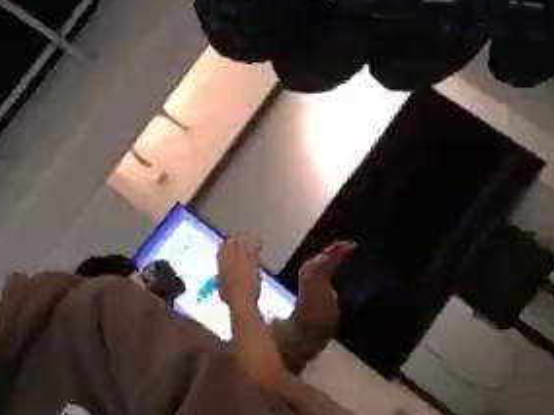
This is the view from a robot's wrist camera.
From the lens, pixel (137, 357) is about 28 inches away.
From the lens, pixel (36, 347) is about 30 inches away.
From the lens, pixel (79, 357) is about 29 inches away.
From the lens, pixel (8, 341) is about 30 inches away.
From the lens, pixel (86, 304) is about 30 inches away.
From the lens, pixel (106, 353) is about 29 inches away.
